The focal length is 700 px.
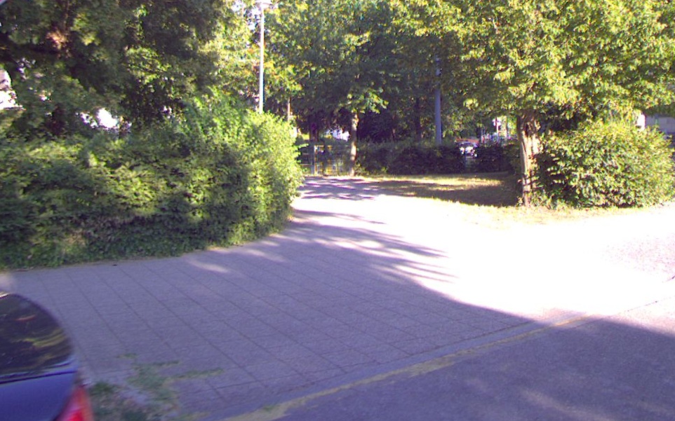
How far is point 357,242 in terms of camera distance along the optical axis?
10.0 meters

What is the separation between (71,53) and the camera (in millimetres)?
10712

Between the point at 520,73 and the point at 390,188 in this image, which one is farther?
the point at 390,188

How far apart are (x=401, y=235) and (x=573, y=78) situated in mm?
4910

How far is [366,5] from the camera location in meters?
23.8

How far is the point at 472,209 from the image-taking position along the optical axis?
47.3 feet

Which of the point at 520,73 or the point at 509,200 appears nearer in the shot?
the point at 520,73

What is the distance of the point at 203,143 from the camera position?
9.98 m

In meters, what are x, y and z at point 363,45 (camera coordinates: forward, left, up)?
(25.91, -1.00, 6.03)

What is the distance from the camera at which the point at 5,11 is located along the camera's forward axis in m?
9.35

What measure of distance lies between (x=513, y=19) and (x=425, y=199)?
4.60 metres

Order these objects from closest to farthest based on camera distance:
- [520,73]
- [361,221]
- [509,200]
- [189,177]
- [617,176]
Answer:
[189,177], [520,73], [361,221], [617,176], [509,200]

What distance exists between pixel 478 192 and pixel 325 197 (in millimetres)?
3996

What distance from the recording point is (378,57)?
2420 cm

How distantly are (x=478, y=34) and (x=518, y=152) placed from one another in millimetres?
3409

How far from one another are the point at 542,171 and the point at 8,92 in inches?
396

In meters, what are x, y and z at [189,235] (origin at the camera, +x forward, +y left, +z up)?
(9.60, 2.03, -0.33)

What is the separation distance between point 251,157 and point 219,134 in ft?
2.10

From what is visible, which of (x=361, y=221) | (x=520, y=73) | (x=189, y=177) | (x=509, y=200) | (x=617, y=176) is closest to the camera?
(x=189, y=177)

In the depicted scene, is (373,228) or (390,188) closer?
(373,228)

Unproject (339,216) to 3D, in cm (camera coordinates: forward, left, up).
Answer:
(1312, -2, -11)

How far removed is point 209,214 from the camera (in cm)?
986

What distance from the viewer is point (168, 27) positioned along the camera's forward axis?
38.7 ft
